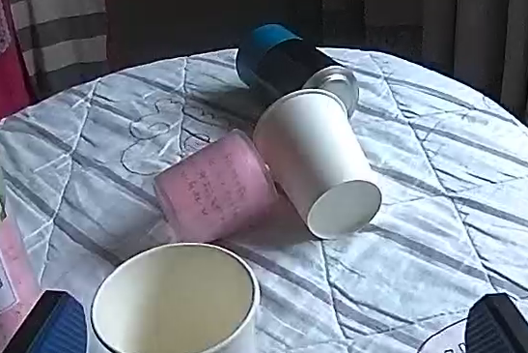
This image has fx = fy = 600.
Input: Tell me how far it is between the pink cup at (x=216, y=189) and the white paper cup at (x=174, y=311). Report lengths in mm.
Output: Estimated: 118 mm.
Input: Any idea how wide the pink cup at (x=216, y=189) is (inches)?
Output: Maybe 3 in.
